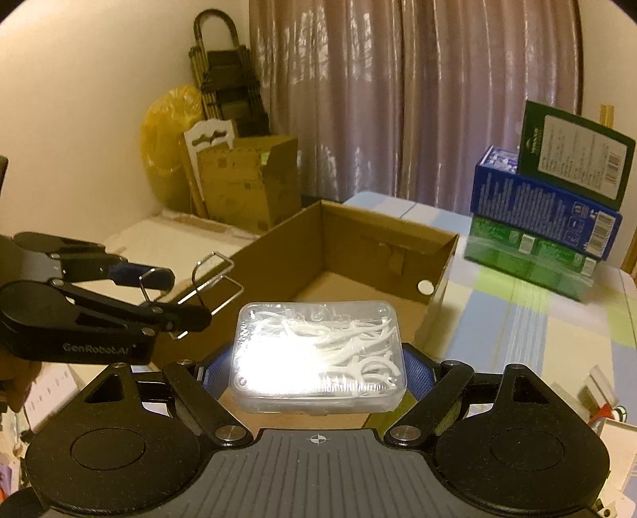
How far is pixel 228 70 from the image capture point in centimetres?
146.9

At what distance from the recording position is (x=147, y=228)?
4.488ft

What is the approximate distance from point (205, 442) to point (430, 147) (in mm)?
1550

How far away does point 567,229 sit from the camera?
1.174ft

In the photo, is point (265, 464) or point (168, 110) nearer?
point (265, 464)

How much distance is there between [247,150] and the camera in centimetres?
108.4

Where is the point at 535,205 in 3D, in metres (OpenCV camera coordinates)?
(0.353, -0.114, 0.382)

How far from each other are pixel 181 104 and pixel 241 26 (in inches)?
33.27

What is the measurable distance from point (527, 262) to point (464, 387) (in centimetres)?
49.4

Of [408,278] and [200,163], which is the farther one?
[200,163]

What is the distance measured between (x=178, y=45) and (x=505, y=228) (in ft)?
5.943

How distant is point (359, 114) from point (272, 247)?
1.388 m

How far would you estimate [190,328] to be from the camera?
17.6 centimetres

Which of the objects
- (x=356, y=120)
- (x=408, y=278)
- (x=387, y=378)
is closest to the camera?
(x=387, y=378)

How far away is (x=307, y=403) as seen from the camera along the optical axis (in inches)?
4.29

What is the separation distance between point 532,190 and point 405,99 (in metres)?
1.134

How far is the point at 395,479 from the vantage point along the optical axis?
0.044 meters

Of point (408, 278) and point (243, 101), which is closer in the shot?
point (408, 278)

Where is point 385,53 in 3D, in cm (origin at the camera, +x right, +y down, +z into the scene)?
(34.0, -111.8, 117.2)

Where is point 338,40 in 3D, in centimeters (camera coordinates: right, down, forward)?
(11.0, -126.1, 123.4)

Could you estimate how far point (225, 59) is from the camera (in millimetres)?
1438

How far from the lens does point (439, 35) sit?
955 mm

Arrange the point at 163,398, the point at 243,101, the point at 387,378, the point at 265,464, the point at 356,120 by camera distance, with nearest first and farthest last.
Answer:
the point at 265,464 → the point at 163,398 → the point at 387,378 → the point at 356,120 → the point at 243,101
